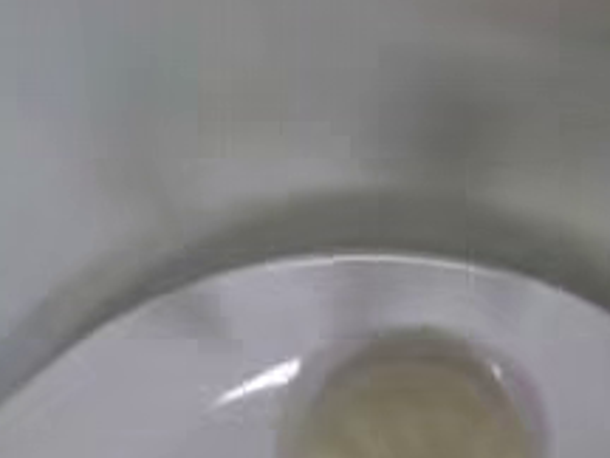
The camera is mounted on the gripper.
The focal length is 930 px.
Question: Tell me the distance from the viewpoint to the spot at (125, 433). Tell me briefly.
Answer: 285 mm.

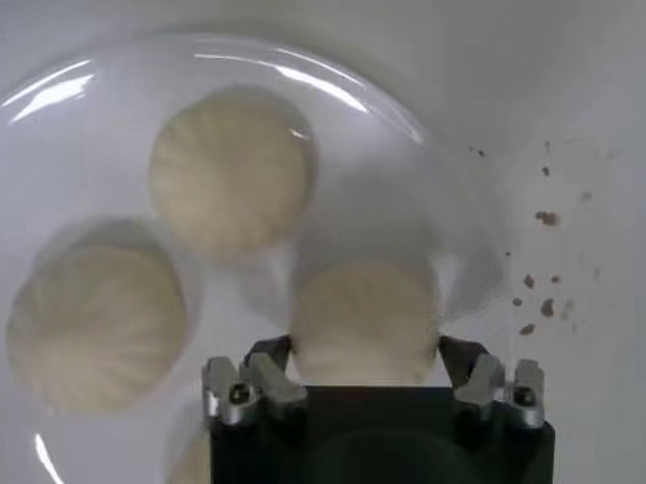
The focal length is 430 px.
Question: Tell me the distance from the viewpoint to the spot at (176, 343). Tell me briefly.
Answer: 229 mm.

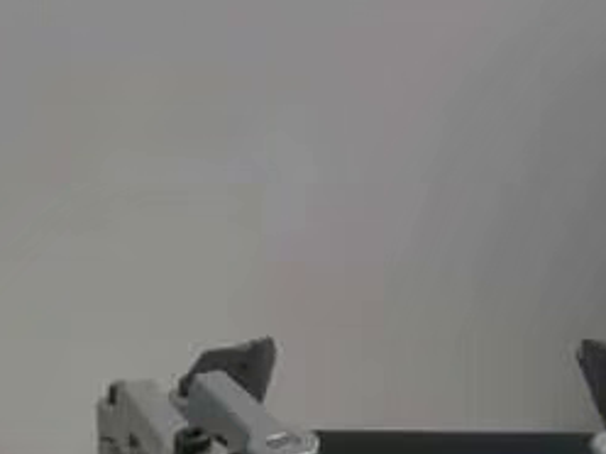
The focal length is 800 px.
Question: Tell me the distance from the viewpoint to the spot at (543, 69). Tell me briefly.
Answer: 695 mm.

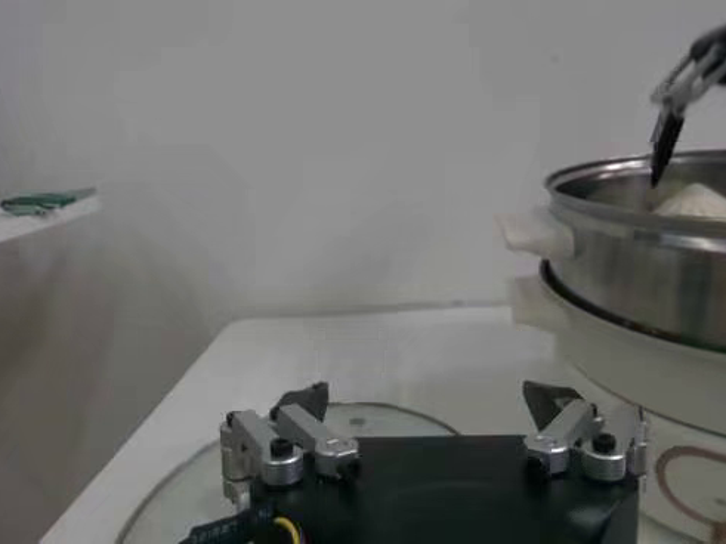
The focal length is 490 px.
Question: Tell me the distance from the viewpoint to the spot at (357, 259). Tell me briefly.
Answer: 700 mm.

